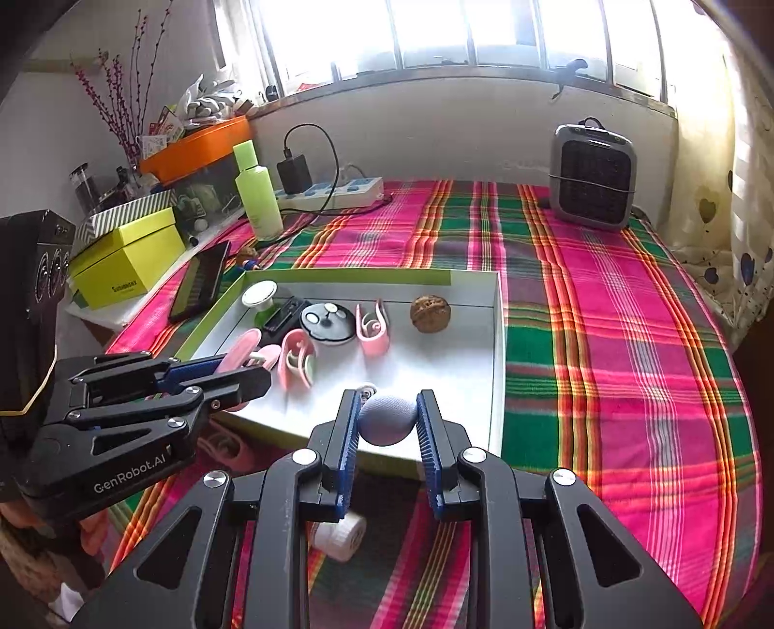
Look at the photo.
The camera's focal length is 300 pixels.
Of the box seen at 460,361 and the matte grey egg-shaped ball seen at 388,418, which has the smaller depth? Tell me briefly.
The matte grey egg-shaped ball is in front.

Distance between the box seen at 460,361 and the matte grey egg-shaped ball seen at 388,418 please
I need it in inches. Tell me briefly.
Approximately 4.2 in.

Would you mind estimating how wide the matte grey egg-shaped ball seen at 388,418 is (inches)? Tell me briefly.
Somewhere near 0.8 in.

